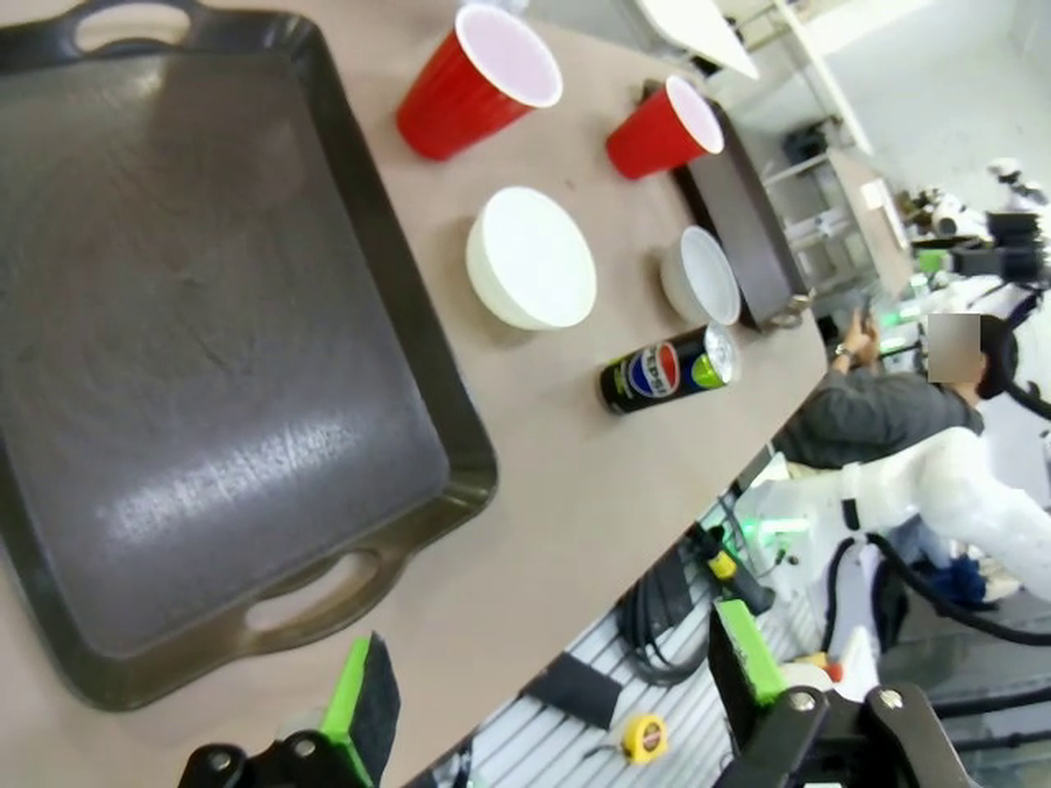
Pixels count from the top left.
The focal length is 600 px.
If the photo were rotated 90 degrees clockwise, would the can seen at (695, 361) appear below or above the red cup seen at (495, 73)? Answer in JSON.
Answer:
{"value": "below"}
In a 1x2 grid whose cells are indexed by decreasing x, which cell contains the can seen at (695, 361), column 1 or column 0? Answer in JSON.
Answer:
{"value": "column 0"}
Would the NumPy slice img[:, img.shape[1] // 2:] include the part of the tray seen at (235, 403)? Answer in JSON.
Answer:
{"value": "no"}
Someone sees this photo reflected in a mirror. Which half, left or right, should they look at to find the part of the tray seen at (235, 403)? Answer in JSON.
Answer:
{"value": "right"}
